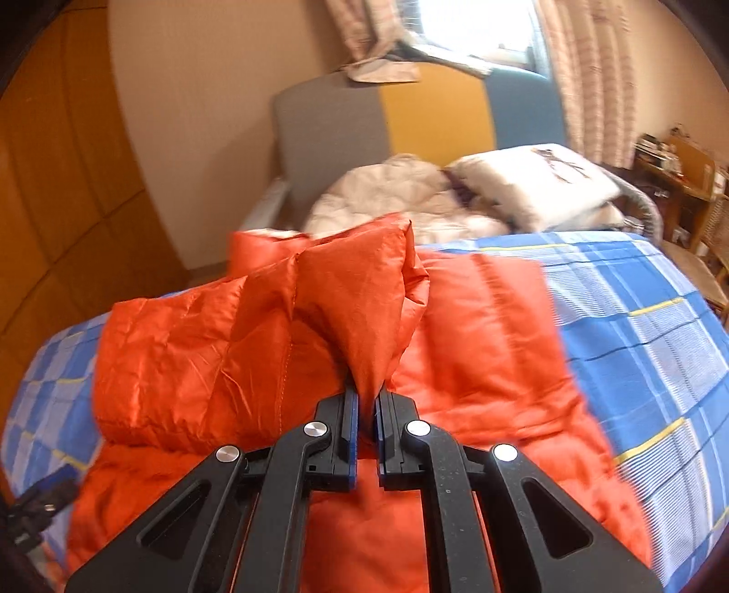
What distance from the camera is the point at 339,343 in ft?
0.360

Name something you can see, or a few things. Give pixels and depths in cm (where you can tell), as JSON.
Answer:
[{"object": "cluttered wooden desk", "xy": [679, 174]}, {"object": "white pillow", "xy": [538, 183], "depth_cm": 54.1}, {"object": "pale quilted garment", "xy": [397, 196], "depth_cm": 72.6}, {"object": "headboard", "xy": [387, 123], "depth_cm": 77.3}]

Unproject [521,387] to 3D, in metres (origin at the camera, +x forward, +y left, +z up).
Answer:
(0.169, -0.109, -0.056)

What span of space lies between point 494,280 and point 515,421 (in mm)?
119

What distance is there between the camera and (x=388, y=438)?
2.95 inches

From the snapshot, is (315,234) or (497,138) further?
(497,138)

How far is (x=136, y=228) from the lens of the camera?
106.7 cm

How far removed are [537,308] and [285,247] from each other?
27.0 centimetres

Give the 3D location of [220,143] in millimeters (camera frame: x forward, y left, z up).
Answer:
(1028, 671, 759)

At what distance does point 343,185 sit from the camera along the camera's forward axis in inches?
27.79

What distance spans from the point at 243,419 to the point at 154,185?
163.0 centimetres

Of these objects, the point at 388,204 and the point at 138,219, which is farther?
the point at 138,219

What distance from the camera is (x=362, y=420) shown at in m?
0.092

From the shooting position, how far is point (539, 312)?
196 millimetres

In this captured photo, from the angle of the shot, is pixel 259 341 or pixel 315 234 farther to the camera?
pixel 315 234

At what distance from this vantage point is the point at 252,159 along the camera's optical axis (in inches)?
43.13

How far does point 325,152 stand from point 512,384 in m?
0.881

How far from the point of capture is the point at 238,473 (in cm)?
5.7
